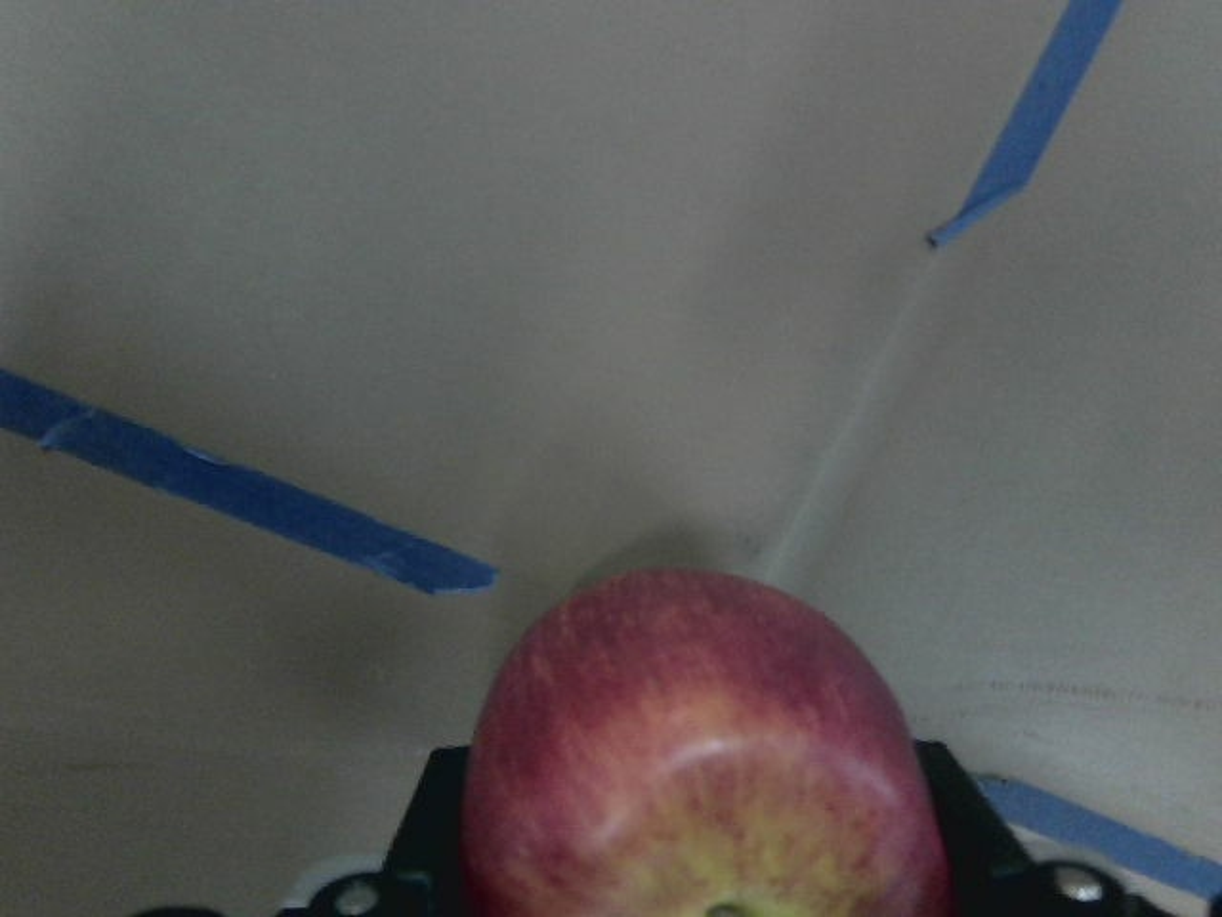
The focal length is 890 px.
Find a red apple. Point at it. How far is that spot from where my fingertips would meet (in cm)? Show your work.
Where the fingertips would meet: pixel (684, 779), depth ≈ 16.0 cm
Red apple: pixel (694, 753), depth ≈ 11.6 cm
Ahead = object depth - fingertip depth = 11.6 - 16.0 = -4.4 cm
Right of the fingertips ≈ -0.2 cm
Down from the fingertips ≈ -1.9 cm
Straight-line distance = √(ahead² + right² + down²) = √((-4.4)² + (-0.2)² + (-1.9)²) = 4.8 cm
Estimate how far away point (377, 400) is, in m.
0.165
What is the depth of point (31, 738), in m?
0.167
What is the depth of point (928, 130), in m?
0.170
